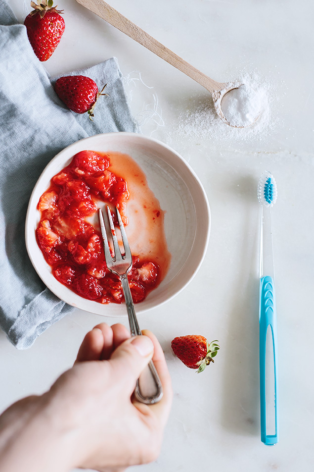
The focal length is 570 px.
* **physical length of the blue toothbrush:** 205mm
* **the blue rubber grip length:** 127mm
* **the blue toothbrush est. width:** 12mm
